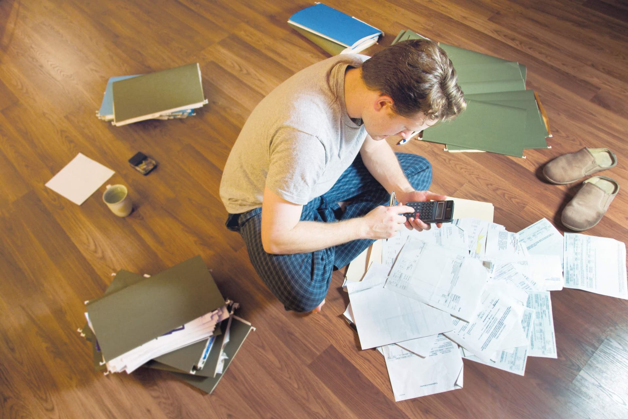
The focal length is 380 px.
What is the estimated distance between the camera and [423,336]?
1225mm

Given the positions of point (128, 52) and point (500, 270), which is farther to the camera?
point (128, 52)

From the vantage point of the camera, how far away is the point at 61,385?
125 cm

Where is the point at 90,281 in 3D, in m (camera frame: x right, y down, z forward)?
(-0.85, 0.27, 1.43)

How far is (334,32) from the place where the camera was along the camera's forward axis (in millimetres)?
1979

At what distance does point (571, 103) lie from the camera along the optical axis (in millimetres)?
1743

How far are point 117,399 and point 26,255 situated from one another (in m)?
0.73

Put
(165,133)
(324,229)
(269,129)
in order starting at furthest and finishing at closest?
(165,133) → (324,229) → (269,129)

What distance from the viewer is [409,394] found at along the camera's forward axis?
3.82ft

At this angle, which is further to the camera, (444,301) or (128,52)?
(128,52)

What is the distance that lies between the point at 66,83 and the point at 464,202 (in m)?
2.08

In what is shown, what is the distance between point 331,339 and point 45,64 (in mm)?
2147

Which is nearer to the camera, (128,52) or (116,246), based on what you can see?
(116,246)

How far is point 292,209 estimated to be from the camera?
3.10 ft

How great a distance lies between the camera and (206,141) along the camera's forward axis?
1761 millimetres

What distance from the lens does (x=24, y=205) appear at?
1.63 metres

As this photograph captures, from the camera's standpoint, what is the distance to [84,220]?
1575 mm

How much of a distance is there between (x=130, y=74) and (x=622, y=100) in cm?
243

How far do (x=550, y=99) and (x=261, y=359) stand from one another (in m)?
1.70

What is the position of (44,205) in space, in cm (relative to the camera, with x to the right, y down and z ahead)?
(-115, -2, 162)

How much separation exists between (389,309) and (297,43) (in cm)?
151

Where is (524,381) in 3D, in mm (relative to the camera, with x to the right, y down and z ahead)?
(647, 529, 1167)

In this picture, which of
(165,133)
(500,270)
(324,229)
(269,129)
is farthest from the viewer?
(165,133)
